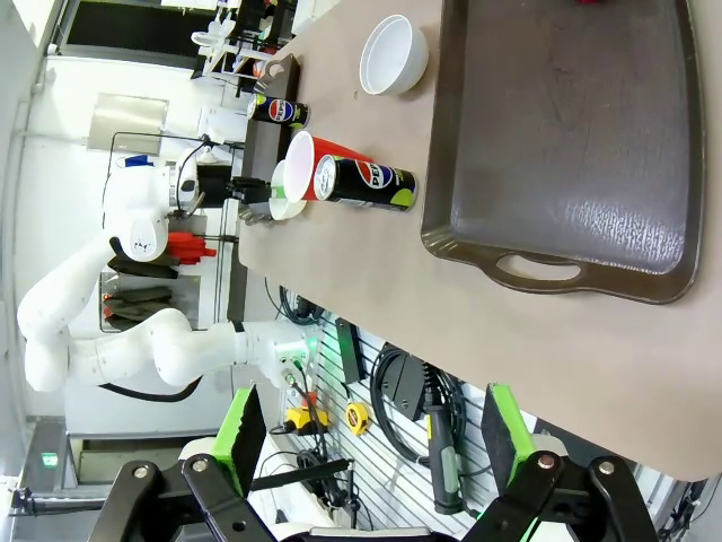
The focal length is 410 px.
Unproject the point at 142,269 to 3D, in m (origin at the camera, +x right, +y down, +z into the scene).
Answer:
(-2.246, -0.107, 3.691)

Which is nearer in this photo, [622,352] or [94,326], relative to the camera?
[622,352]

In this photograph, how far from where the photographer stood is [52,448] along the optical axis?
3.05m

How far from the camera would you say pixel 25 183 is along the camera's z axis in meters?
2.97

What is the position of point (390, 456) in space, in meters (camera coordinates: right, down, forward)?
(0.048, 0.350, 0.761)

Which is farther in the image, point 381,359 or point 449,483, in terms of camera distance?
point 381,359

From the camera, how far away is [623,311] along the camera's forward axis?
0.895ft

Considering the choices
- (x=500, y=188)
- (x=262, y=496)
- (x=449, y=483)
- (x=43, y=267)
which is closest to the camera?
(x=500, y=188)

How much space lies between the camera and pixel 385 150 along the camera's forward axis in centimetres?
54.7

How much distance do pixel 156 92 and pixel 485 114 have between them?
425.0 centimetres

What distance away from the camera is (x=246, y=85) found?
356.0cm

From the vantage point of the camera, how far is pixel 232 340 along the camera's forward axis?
97.2cm

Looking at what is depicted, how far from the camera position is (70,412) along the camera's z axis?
3418 mm

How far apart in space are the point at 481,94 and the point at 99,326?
4466mm

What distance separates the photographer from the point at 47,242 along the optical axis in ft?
10.57

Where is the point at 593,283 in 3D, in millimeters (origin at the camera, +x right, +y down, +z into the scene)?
(170, 3, 274)

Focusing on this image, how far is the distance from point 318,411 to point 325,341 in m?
0.18

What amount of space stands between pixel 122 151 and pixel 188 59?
3.909ft

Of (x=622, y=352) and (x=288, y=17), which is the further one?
(x=288, y=17)

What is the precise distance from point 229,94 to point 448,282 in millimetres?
4253

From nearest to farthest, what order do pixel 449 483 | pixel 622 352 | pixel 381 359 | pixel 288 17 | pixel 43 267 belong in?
pixel 622 352 → pixel 449 483 → pixel 381 359 → pixel 288 17 → pixel 43 267

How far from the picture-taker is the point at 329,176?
0.43 meters

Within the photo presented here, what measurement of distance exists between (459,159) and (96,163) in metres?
4.18
